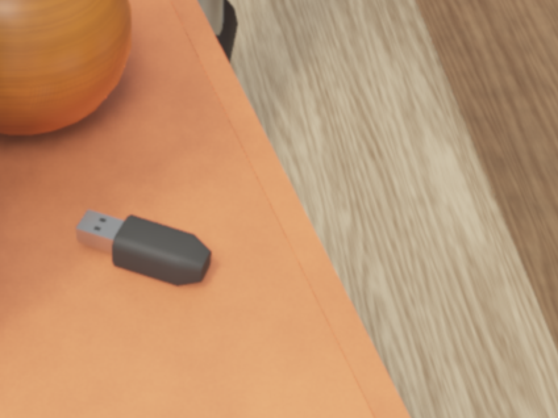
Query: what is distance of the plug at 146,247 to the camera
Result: 0.348 m
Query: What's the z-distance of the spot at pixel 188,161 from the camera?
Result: 0.389 m
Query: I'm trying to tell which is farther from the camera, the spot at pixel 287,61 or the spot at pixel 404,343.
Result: the spot at pixel 287,61
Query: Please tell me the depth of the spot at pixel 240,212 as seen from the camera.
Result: 0.376 m
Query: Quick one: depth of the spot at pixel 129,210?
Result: 0.373 m
